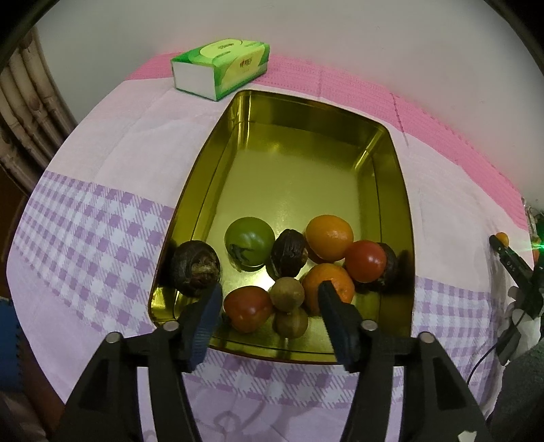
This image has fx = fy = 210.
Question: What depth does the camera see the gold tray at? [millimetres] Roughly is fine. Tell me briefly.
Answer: Approximately 215 mm.

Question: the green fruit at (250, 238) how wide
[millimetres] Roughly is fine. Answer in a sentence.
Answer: My estimate is 35 mm.

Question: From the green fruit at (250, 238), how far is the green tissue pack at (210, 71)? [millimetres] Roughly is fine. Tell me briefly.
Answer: 232 mm

